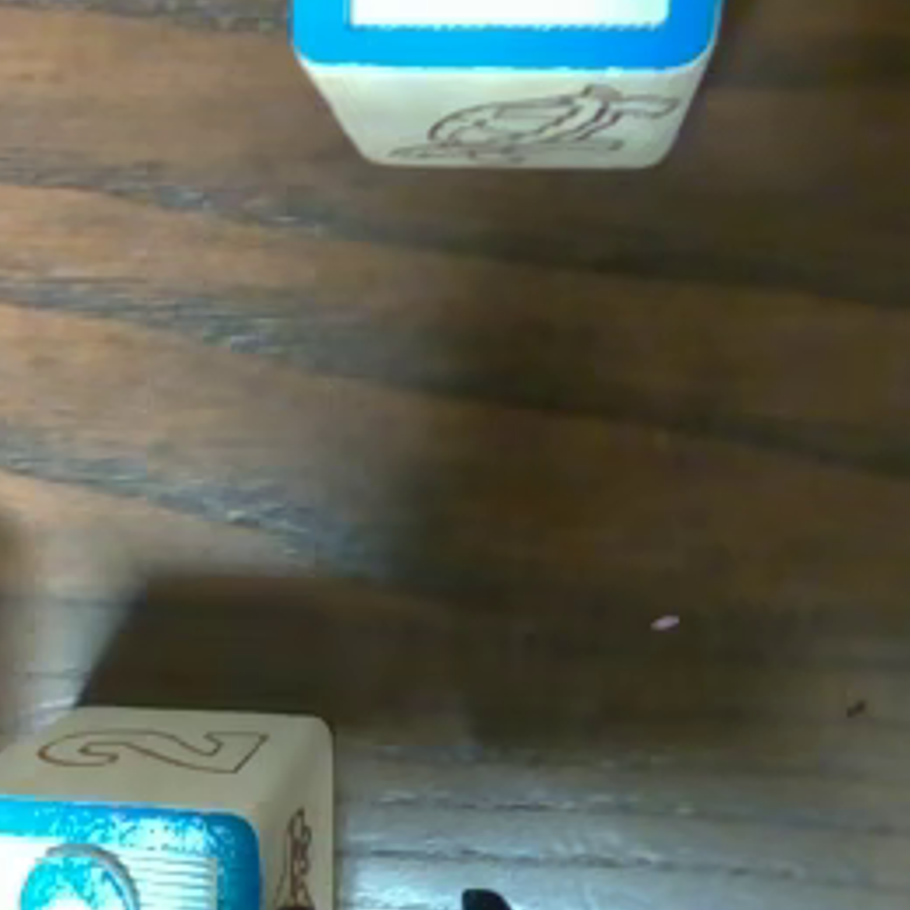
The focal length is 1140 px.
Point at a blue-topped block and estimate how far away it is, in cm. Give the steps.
Position in the image: (491, 64)
Endpoints: (306, 64), (701, 64)
Span in the image = 701 - 306 = 395 px
True span ~ 2.8 cm
Distance = focal length * true span / span in the image = 1140 * 2.8 / 395 = 8.1 cm
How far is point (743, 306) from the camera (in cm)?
10.7
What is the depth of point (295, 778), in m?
0.105
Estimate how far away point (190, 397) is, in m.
0.117
